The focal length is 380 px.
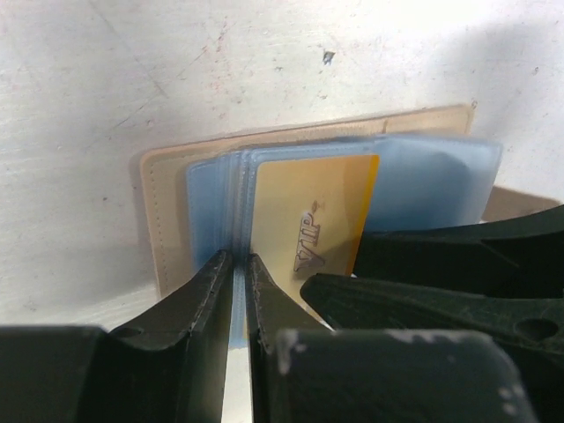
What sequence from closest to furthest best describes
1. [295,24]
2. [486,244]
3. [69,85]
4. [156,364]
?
[156,364] → [69,85] → [295,24] → [486,244]

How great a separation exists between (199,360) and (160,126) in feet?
0.26

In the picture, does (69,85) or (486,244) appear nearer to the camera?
(69,85)

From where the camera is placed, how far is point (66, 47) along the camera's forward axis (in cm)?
9.8

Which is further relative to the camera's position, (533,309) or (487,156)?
(487,156)

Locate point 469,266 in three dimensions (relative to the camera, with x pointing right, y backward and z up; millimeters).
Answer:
(75, -160, -22)

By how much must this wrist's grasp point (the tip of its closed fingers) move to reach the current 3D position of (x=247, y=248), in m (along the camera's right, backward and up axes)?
(0.003, -0.002, 0.004)

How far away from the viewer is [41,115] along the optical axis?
4.01 inches

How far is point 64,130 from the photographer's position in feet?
0.35

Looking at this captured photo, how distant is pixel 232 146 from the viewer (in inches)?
5.40

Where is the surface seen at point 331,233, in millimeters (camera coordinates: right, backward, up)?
(21, -167, -10)

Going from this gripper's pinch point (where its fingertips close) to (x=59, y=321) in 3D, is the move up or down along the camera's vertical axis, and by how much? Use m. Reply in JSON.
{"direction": "down", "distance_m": 0.022}

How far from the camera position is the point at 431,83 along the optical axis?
0.569 feet

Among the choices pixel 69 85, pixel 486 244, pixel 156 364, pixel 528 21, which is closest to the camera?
pixel 156 364

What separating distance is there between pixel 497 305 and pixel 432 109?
0.10 meters

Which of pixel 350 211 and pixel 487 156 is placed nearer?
pixel 350 211

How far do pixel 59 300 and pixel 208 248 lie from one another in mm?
57

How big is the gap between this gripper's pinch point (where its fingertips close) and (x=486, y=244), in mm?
97

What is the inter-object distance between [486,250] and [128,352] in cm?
15.0

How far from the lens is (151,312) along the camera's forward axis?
0.277 feet

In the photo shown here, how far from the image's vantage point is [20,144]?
0.336ft

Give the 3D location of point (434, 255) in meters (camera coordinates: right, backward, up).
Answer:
(0.063, -0.164, -0.018)

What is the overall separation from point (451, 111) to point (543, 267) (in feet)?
0.27

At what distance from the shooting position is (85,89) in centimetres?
10.5

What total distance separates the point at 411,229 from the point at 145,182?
0.12 metres

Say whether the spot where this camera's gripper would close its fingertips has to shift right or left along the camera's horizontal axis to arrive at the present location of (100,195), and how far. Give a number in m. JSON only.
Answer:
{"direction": "left", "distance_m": 0.042}

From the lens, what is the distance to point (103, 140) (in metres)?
0.11
